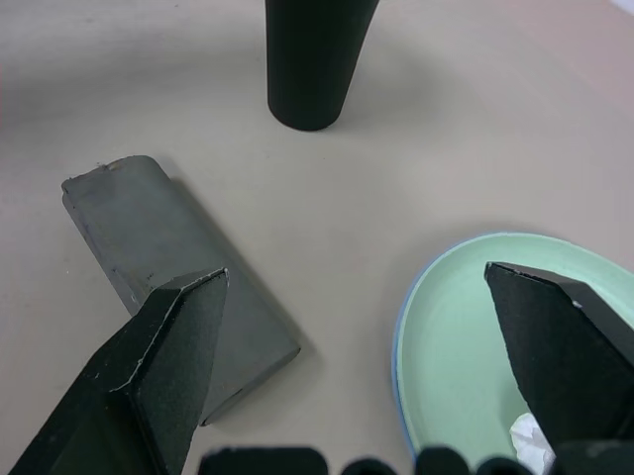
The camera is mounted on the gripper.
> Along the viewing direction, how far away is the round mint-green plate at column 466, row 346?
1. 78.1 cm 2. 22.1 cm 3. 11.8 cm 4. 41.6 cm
2
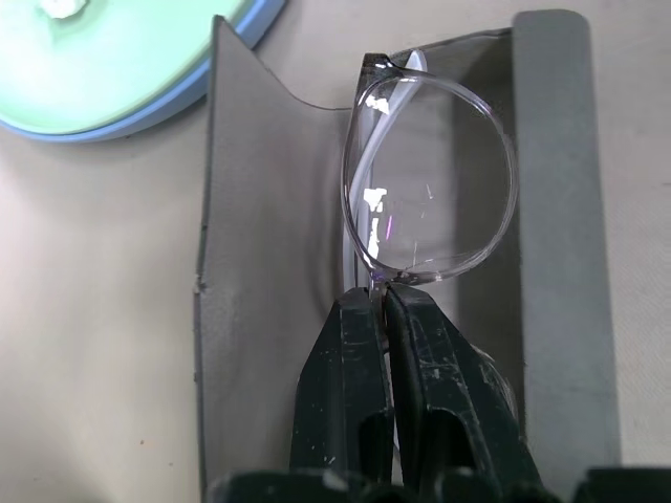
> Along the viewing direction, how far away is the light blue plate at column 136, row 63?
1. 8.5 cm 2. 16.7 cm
2
